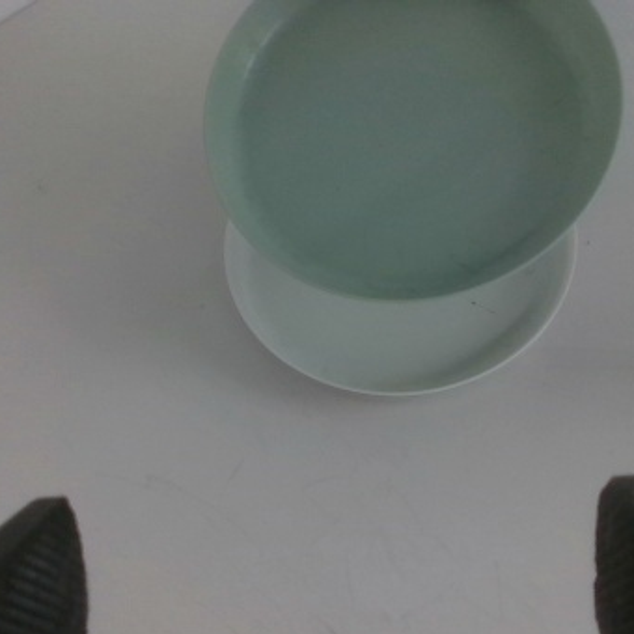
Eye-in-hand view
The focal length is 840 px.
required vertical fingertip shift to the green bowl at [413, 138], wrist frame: Up 0.008 m
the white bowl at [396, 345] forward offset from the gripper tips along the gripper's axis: 0.312 m
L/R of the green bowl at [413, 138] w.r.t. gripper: Right
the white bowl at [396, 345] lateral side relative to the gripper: Right
